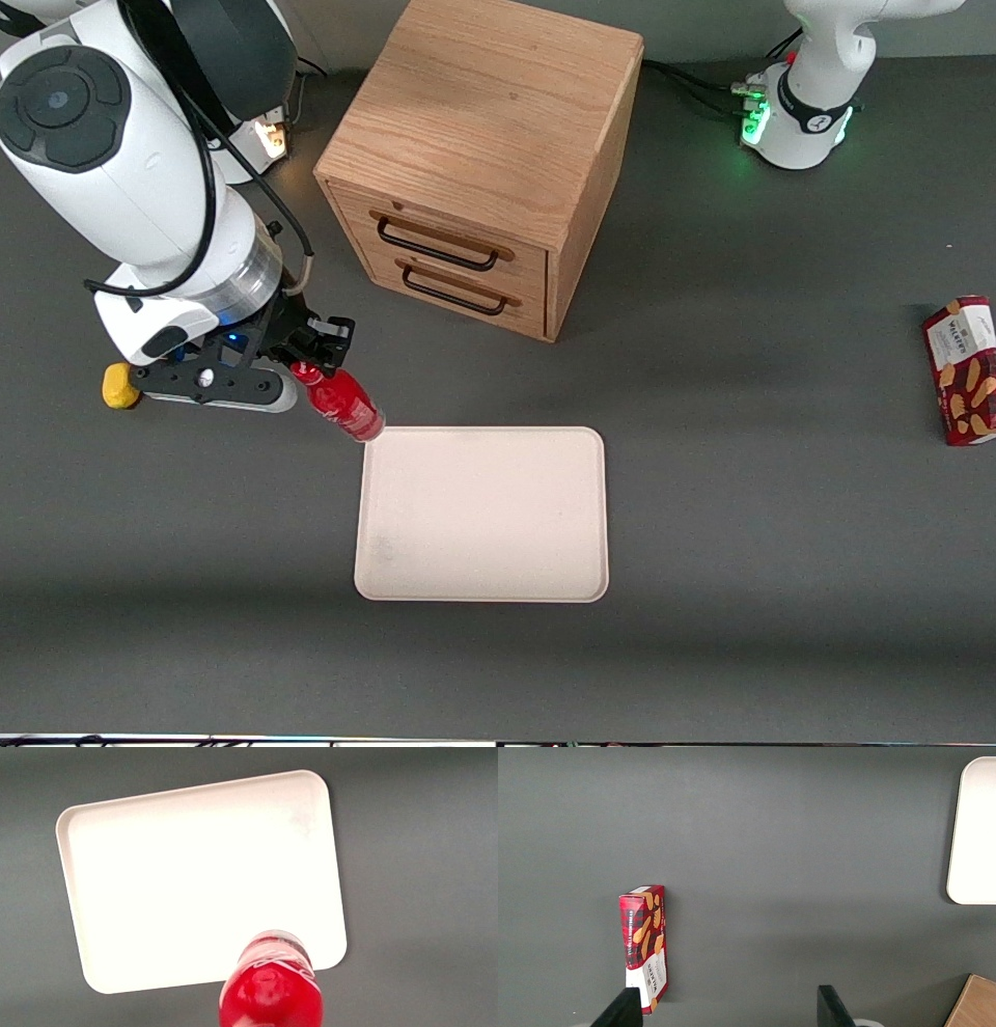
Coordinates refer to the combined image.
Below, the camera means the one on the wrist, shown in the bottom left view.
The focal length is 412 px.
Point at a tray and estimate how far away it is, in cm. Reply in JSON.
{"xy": [187, 874], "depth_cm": 56.4}
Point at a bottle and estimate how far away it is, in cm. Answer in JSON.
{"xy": [268, 997], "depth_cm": 17.6}
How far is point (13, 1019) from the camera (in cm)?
60.5
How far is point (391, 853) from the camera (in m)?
0.546
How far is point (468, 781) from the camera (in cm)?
52.9
